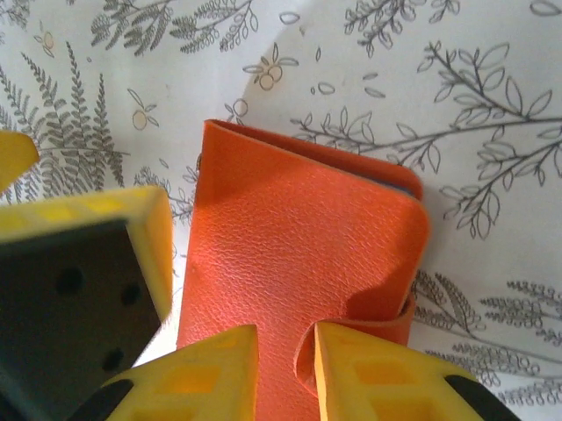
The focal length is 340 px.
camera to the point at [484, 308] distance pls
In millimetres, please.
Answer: 86 mm.
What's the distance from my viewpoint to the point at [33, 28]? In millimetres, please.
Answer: 167 mm.
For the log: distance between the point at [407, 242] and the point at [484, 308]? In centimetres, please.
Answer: 2.8 cm.
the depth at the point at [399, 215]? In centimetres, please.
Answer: 8.2 cm.
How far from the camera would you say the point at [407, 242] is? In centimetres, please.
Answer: 8.2 cm.
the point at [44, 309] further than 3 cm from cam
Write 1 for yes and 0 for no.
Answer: 1
